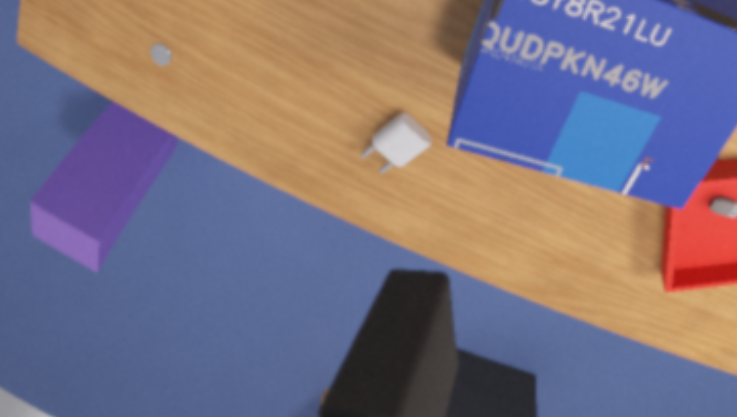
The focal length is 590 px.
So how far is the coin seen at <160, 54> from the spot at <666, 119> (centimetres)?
As the crow flies, the coin seen at <160, 54> to the spot at <666, 119> is 36.0 cm.
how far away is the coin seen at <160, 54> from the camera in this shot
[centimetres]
The image puts the coin seen at <160, 54> at a depth of 42.7 cm.
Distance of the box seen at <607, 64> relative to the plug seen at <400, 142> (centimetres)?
The estimated distance from the box seen at <607, 64> to the plug seen at <400, 142> is 18.1 cm.
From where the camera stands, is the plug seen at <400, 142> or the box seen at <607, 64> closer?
Of the plug seen at <400, 142> and the box seen at <607, 64>, the lower depth value goes to the box.
